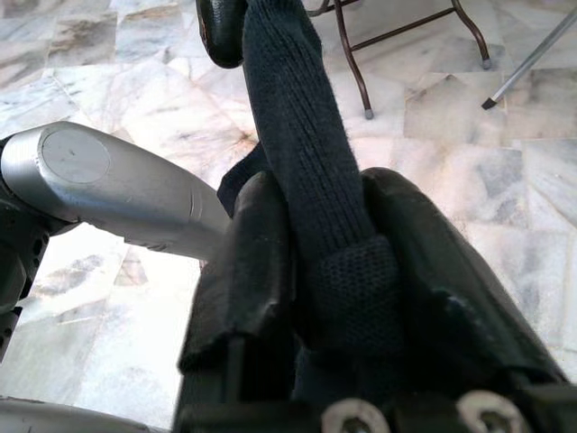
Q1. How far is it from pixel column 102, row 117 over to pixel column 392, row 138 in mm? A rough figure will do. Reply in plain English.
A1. About 967 mm, straight-line.

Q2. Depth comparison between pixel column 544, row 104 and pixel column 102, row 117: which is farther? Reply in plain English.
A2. Farther: pixel column 102, row 117

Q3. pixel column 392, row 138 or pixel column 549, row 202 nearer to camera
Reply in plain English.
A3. Pixel column 549, row 202, it seems.

